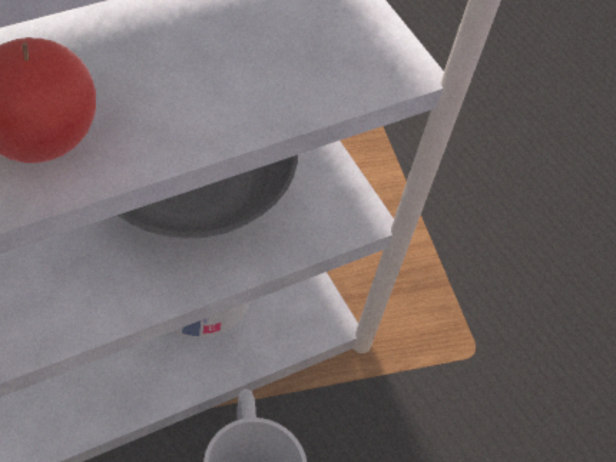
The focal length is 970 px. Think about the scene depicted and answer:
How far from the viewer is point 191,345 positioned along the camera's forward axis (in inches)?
31.88

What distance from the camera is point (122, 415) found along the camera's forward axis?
767 mm

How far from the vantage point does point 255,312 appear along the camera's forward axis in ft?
2.742

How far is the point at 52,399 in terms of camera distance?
2.514ft

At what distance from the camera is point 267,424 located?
70.9 cm

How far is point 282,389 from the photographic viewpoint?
81.8 centimetres

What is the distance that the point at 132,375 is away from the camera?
0.787 metres

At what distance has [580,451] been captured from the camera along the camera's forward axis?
2.703ft

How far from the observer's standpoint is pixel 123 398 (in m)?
0.775
